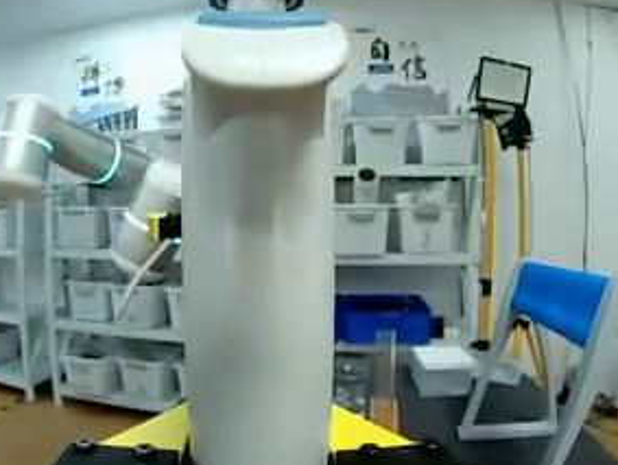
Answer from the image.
Say which is nearer to the lens: point (536, 215) or point (18, 418). Point (18, 418).
For this image, determine the depth of point (372, 25). Approx. 2.69 m.
Need to know if point (361, 188) is further from the camera than point (116, 79). True or false? False.
Give me the depth of point (53, 25). Approx. 2.84 m.
